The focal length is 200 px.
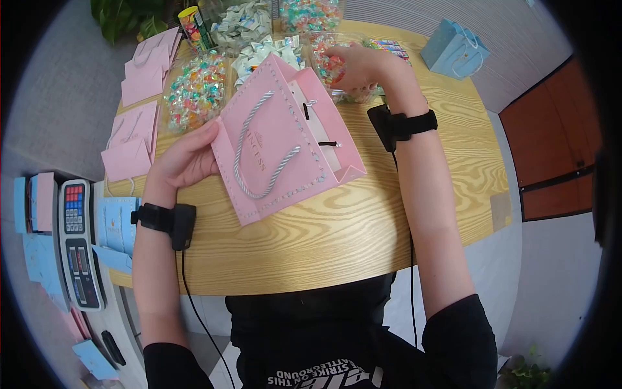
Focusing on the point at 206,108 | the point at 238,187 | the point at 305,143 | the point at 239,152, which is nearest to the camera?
the point at 305,143

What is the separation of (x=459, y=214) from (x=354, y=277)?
9.82 inches

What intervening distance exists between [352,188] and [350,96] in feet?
0.518

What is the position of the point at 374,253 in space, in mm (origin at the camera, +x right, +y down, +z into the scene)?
(112, 90, 292)

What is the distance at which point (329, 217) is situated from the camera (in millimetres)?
296

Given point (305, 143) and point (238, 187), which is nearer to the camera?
point (305, 143)

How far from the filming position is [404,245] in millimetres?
295

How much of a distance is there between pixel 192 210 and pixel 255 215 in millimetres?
111

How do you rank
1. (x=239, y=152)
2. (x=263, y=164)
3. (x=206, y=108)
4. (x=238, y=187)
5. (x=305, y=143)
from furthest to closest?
(x=206, y=108) → (x=238, y=187) → (x=239, y=152) → (x=263, y=164) → (x=305, y=143)

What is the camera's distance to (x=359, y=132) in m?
0.319

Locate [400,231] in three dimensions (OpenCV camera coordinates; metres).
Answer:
(0.160, 0.059, 0.298)

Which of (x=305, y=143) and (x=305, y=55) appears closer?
(x=305, y=143)

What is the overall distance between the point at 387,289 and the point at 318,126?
41.0 cm

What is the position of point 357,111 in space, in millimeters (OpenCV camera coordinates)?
(96, -150, 322)

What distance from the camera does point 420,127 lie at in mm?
202

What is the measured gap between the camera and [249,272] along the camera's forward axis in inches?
10.95

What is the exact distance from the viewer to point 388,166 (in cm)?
31.3

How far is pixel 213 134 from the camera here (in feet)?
0.734

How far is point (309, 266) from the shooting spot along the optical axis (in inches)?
11.22

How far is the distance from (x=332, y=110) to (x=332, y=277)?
23.1cm

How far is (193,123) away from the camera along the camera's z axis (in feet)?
0.928

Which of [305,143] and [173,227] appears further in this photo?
[173,227]

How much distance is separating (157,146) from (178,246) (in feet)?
0.650
